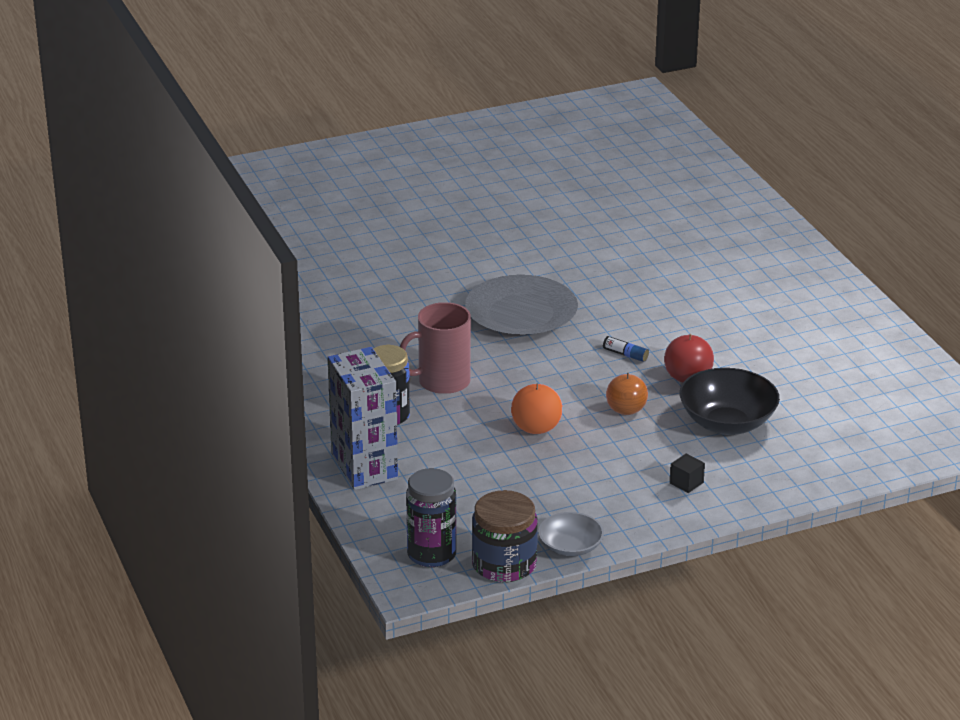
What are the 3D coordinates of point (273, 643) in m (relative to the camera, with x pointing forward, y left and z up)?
(3.142, 0.279, -0.382)

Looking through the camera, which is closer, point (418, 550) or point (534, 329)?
point (418, 550)

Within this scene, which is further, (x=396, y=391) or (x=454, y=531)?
(x=396, y=391)

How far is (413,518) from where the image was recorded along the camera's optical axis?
3.099m

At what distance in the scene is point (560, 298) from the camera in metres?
3.692

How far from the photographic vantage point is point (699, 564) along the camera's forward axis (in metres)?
4.190

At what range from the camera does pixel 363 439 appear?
3244 mm

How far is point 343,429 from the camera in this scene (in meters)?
3.269

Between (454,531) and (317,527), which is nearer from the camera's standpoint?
(454,531)

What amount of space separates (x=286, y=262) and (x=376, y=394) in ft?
1.842

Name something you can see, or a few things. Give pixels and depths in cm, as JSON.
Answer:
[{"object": "battery", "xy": [625, 348], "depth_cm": 356.1}, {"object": "block", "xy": [687, 473], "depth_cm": 326.5}]

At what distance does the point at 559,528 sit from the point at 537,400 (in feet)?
0.778

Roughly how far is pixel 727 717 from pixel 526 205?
3.027 ft

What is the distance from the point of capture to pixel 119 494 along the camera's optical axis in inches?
159.67

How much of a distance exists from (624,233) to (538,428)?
62.3 centimetres

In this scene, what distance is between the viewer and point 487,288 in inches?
146.09

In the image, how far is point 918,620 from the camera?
4.061 m

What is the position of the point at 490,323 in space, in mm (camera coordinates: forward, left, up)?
(3630, -16, 57)
